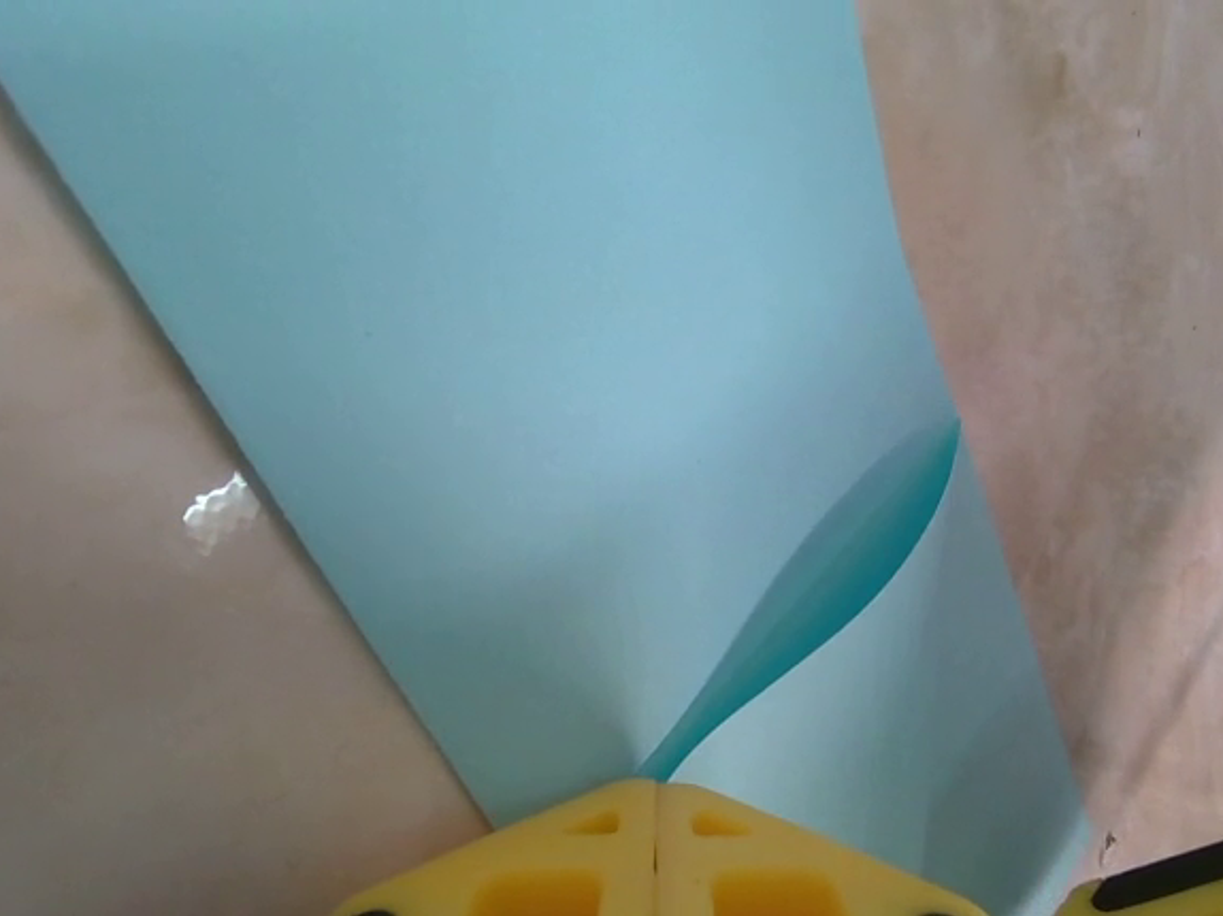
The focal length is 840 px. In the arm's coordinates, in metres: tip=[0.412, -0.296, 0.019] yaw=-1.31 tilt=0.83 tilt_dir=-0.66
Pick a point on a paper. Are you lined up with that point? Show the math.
Paper: at (531, 286)
Where the gripper would land if it went straight down: (640, 817)
Gap right in the picture ≈ -0.016 m
Gap up in the picture ≈ 0.058 m
Picture right, in the arm's axes = (cos(yaw), sin(yaw)) = (cos(-1.31), sin(-1.31)) = (0.258, -0.966)
Picture up, in the arm's axes = (-sin(yaw), cos(yaw)) = (0.966, 0.258)
Move = gap right × picture right + gap up × picture up = -0.016 × (0.258, -0.966) + 0.058 × (0.966, 0.258) = (0.052, 0.030) m
Goal = tip + move = (0.412, -0.296) + (0.052, 0.030) = (0.464, -0.266) m
Length of the move = √(0.052² + 0.030²) = 0.060 m
Lined up (within 0.02 m)? 0.060 ≥ 0.02, so no
